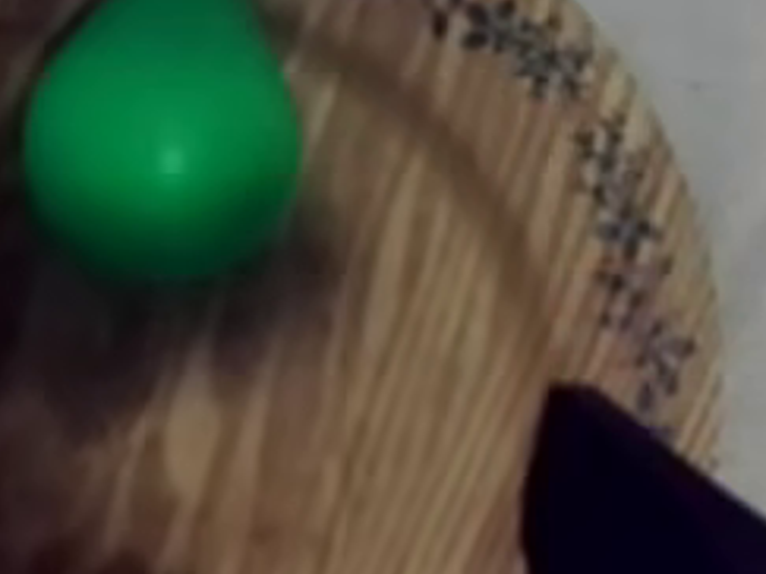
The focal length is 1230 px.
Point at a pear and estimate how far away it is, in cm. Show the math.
Pixel: (162, 149)
Edges: (72, 254), (260, 29)
Span in the image = sqrt((260 - 72)^2 + (254 - 29)^2) = 293 px
True span ≈ 6.6 cm
Distance from the camera = focal length * true span / span in the image = 1230 * 6.6 / 293 = 27.7 cm
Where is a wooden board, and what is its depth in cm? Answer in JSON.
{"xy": [184, 480], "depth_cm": 31.8}
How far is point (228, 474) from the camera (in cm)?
31.8
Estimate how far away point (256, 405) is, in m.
0.32
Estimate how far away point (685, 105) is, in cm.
32.9
